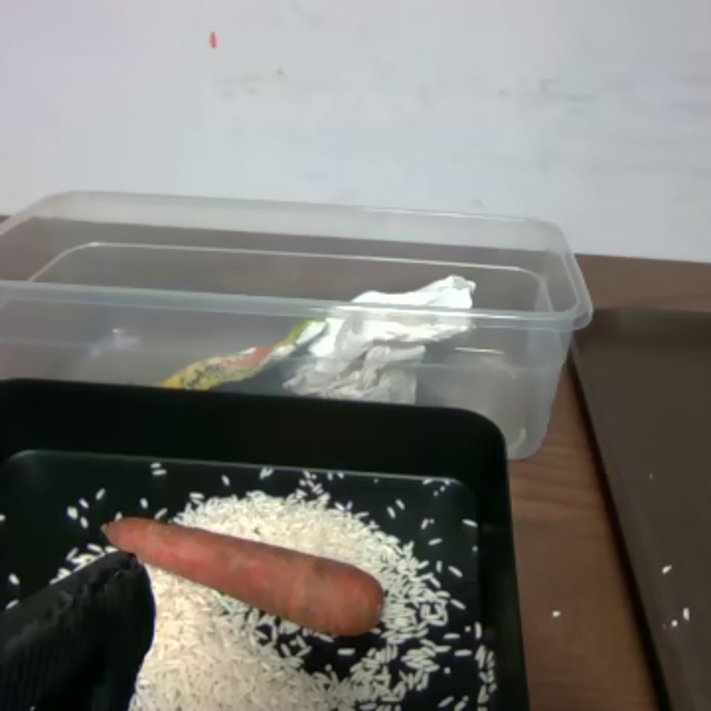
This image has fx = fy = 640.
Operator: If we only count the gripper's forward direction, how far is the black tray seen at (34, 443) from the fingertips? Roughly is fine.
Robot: 211 mm
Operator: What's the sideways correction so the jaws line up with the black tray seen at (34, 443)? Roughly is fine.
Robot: 215 mm to the left
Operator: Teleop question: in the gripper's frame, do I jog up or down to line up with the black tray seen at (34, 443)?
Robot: down
